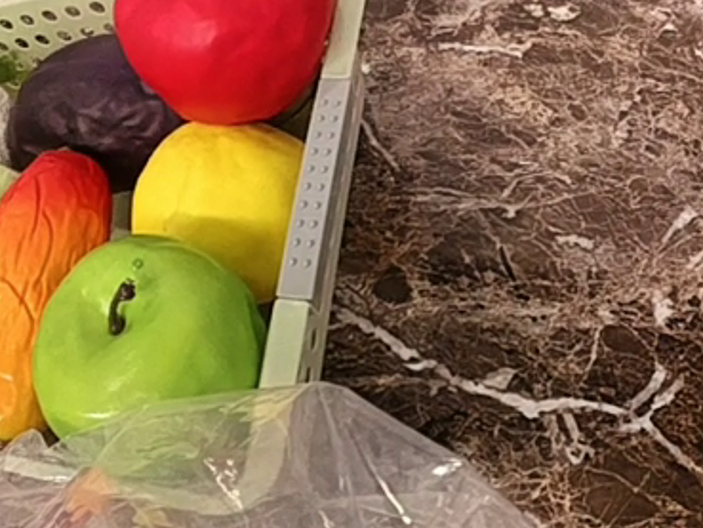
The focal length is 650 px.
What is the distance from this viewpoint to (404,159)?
0.30m

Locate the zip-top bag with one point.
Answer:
[294, 525]

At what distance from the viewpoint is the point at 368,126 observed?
0.31 m

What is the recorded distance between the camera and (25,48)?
1.011 ft

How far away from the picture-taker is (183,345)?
0.559 feet

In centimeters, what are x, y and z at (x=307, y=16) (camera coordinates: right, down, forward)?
(-1.5, -8.0, 20.3)

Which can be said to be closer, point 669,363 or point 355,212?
point 669,363

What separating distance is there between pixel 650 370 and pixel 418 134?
148 millimetres

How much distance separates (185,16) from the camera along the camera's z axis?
194 millimetres

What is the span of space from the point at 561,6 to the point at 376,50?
0.10 meters

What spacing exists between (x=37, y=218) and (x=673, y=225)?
25.6 cm

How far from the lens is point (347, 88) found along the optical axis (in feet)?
0.70

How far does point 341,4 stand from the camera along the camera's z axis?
0.23m

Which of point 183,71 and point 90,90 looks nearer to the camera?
point 183,71

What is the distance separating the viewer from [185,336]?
17.1 cm

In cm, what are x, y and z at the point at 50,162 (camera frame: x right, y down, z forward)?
(-11.5, -4.0, 23.0)

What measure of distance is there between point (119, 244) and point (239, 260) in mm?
45

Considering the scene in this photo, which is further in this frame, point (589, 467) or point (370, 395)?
point (370, 395)
